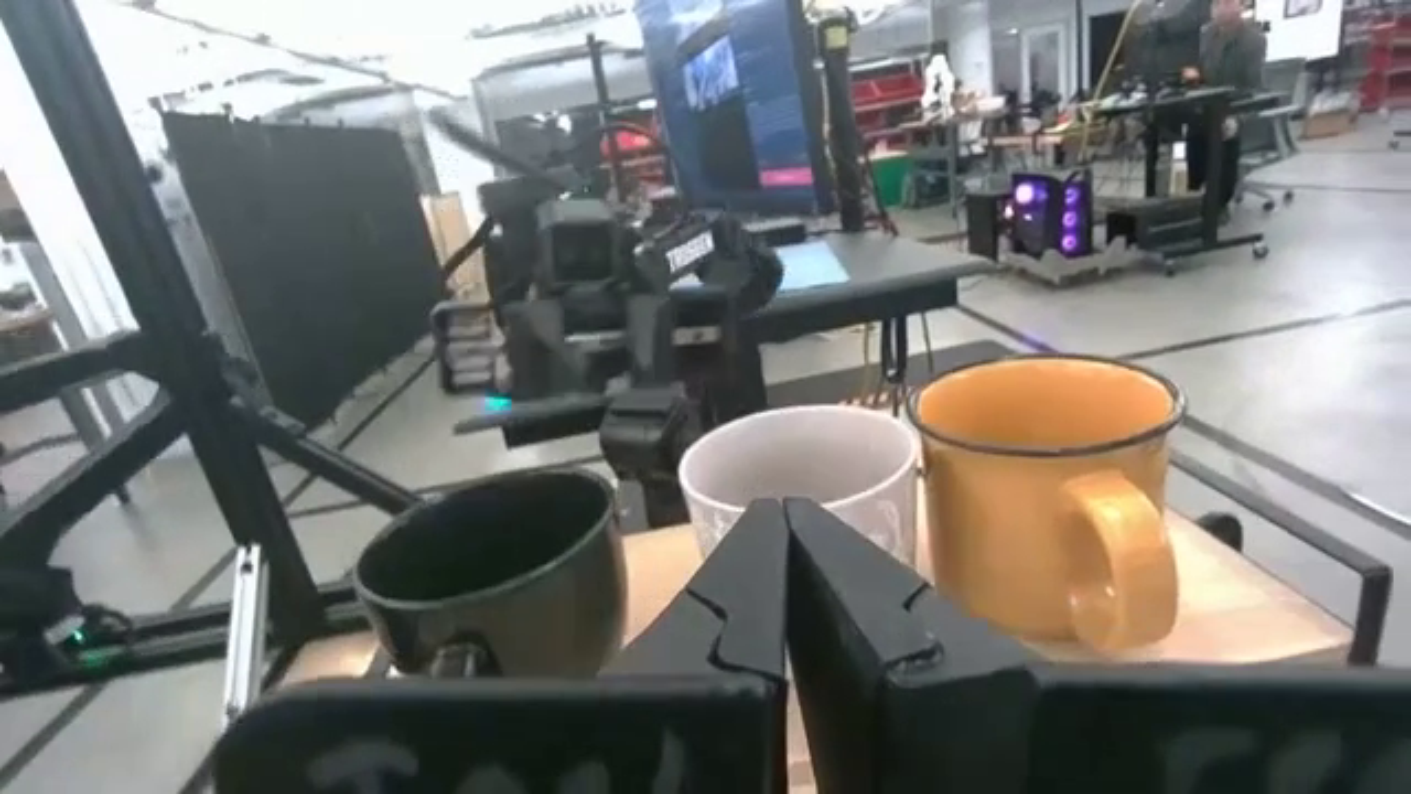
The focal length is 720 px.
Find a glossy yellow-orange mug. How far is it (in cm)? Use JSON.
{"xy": [1046, 426], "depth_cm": 35.0}
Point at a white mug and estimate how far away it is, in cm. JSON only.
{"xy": [825, 453], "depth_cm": 34.5}
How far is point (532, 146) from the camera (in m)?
0.483
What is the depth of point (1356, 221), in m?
4.351
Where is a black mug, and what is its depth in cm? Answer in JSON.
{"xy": [481, 563], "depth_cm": 34.3}
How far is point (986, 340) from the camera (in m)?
3.610
